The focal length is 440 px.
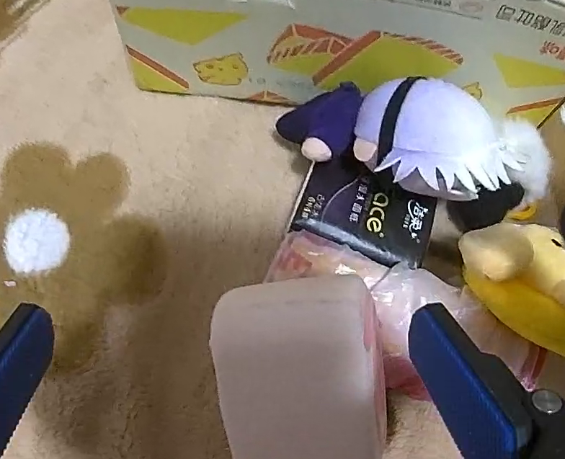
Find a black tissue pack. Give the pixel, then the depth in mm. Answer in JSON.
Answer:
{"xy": [365, 217], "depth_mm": 200}

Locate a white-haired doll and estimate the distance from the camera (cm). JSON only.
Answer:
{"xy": [426, 137], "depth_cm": 16.4}

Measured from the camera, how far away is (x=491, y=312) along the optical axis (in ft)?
0.538

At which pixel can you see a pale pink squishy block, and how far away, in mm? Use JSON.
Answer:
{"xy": [296, 382], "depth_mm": 135}

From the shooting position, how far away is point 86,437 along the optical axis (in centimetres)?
16.4

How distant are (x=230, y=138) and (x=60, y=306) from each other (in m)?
0.121

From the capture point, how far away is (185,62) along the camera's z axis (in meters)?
0.207

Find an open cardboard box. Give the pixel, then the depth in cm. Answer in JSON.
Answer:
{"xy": [346, 15], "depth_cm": 17.0}

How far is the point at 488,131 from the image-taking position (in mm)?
168

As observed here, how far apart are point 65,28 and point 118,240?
0.526 feet

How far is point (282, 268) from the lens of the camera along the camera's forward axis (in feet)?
0.610

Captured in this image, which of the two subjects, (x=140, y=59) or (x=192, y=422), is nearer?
(x=192, y=422)

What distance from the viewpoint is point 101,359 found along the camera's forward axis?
178 millimetres

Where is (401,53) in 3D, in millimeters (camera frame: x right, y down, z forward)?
(57, -80, 190)

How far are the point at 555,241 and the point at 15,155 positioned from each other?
0.270 meters

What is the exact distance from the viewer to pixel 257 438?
5.52 inches

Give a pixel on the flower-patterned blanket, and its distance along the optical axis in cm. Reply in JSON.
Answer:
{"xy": [37, 246], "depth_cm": 19.0}

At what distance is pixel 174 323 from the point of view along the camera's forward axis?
18.9cm

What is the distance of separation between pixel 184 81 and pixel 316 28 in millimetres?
81

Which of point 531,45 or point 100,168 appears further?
point 100,168

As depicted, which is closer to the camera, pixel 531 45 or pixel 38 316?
pixel 38 316

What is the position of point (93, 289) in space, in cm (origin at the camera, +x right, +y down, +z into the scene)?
(-8.5, 2.9, 18.8)
